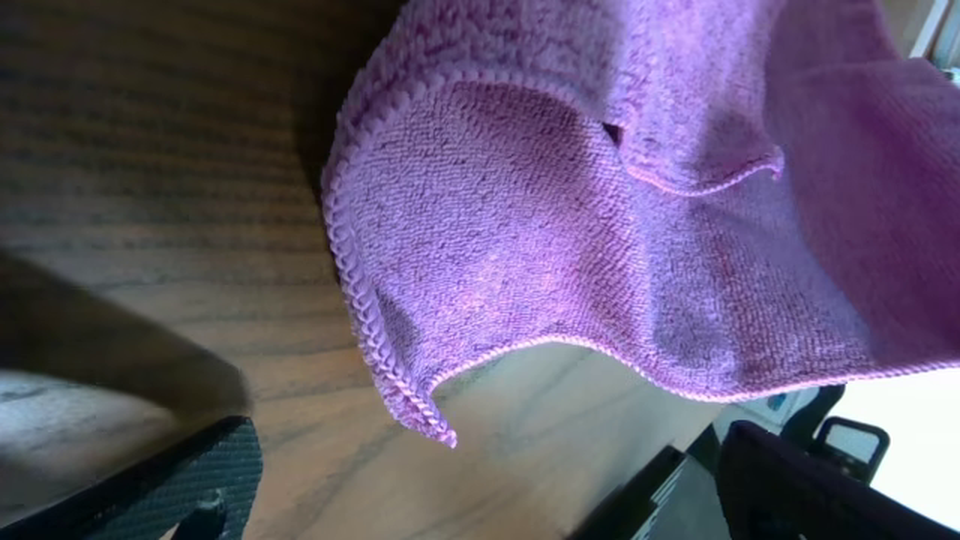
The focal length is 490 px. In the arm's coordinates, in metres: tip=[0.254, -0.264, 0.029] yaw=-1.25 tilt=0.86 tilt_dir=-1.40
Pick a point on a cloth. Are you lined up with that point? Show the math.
Cloth: pixel (615, 195)
Where the gripper would land if lowered vertically: (374, 365)
Error right in the picture ≈ 0.071 m
Error up in the picture ≈ 0.025 m
Picture right, in the arm's axes = (cos(yaw), sin(yaw)) = (cos(-1.25), sin(-1.25)) = (0.315, -0.949)
Picture up, in the arm's axes = (-sin(yaw), cos(yaw)) = (0.949, 0.315)
Move = error right × picture right + error up × picture up = 0.071 × (0.315, -0.949) + 0.025 × (0.949, 0.315) = (0.046, -0.060) m
New position = tip + move = (0.254, -0.264) + (0.046, -0.060) = (0.300, -0.324) m
Distance to move = √(0.046² + (-0.060)²) = 0.076 m
Lined up (within 0.02 m)? 0.076 ≥ 0.02, so no
